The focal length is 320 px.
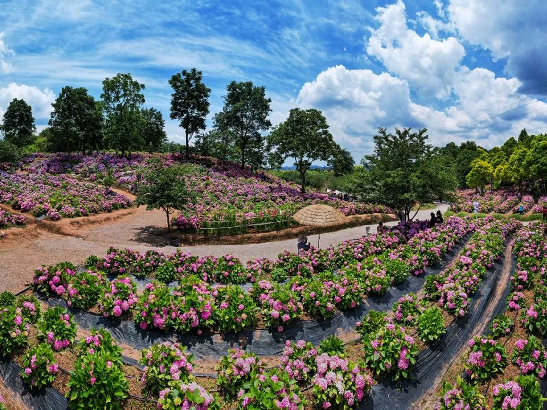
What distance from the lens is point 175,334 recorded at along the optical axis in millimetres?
8093

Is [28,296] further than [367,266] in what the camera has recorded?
No

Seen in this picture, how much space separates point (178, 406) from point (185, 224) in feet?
49.1

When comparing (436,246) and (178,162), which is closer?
(436,246)

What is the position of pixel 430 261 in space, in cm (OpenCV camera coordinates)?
(676, 244, 1350)

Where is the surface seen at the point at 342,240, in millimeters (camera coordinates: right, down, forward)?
(4494, 2315, 20633)

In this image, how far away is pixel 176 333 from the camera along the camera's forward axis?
26.8 feet

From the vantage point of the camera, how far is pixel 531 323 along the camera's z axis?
26.6 feet

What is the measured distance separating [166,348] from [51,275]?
5688mm

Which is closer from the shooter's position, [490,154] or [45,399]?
[45,399]

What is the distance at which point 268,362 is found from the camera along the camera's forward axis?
25.6 feet

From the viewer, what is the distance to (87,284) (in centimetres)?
931

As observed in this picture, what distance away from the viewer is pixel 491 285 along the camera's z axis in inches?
450

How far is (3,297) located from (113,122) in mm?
34105

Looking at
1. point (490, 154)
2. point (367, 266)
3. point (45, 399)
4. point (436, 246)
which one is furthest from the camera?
point (490, 154)

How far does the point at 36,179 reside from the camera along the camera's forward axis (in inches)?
1089

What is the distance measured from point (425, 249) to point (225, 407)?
436 inches

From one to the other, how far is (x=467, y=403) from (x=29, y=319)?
9.83 metres

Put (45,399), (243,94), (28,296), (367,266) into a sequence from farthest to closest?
(243,94)
(367,266)
(28,296)
(45,399)

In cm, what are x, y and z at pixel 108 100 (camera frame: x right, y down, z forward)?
(-1993, -1271, 3839)

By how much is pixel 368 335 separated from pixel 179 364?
4.30 meters

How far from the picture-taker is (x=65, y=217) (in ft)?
65.6

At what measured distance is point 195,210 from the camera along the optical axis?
22675mm
